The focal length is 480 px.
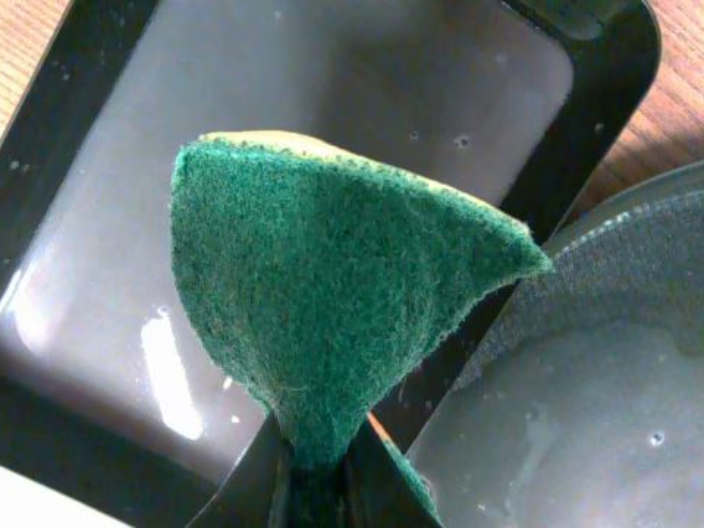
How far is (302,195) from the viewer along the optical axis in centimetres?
6.9

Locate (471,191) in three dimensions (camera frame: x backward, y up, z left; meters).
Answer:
(-0.218, 0.033, -0.053)

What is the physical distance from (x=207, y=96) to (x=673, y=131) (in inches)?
8.30

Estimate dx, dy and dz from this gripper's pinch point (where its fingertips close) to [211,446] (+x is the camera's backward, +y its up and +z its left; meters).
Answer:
(-0.127, -0.053, 0.059)

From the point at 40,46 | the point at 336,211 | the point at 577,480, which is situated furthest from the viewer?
the point at 577,480

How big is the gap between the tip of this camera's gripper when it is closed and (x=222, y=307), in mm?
35

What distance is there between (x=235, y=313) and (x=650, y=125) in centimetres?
22.7

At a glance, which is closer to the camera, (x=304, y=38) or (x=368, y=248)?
(x=368, y=248)

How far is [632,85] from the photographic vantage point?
7.30 inches

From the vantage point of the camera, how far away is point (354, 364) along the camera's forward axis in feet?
0.244

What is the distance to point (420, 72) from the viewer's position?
206mm

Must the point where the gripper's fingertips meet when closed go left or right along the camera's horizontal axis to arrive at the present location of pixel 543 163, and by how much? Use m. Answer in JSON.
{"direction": "right", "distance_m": 0.091}

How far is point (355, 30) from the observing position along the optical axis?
0.655 ft

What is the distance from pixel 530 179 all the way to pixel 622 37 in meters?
0.061

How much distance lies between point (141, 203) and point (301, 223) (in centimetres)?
15.5

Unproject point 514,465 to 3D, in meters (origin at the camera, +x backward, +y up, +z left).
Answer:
(-0.242, -0.100, -0.080)

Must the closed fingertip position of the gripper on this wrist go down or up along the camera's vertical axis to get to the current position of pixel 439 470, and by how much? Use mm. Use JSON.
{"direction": "down", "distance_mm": 67}

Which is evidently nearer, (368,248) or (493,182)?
(368,248)

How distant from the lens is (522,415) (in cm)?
23.8

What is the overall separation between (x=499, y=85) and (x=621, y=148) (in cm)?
6.6

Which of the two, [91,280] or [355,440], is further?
[91,280]

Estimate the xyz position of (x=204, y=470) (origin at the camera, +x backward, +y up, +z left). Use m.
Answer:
(-0.223, -0.099, 0.071)

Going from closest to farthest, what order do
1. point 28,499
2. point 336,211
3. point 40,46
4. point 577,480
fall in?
point 336,211, point 40,46, point 28,499, point 577,480

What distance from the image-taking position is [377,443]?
7.7 centimetres

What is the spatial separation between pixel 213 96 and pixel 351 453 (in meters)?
0.168

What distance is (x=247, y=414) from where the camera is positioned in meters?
0.221

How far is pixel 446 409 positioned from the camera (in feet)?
0.759
